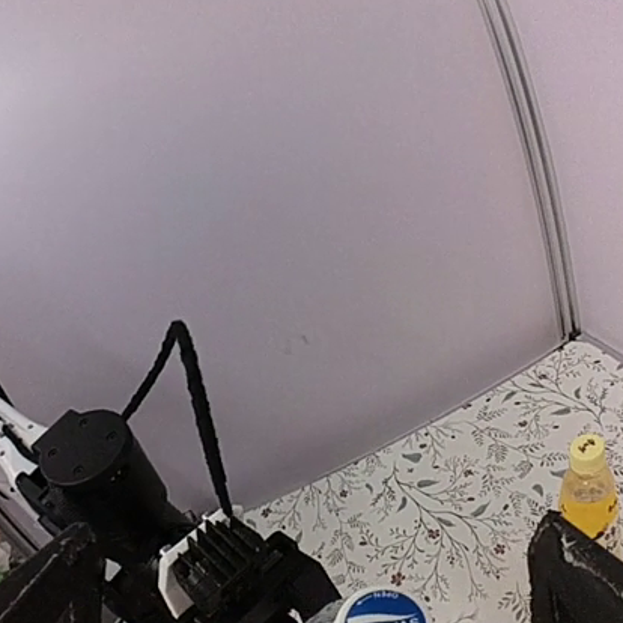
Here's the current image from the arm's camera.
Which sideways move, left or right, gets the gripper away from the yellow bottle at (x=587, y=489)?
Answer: Left.
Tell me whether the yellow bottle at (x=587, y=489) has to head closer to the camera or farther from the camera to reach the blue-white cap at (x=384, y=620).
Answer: Closer.
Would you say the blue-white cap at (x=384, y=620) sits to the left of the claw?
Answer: No.
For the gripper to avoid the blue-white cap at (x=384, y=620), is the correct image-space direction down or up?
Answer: Up.
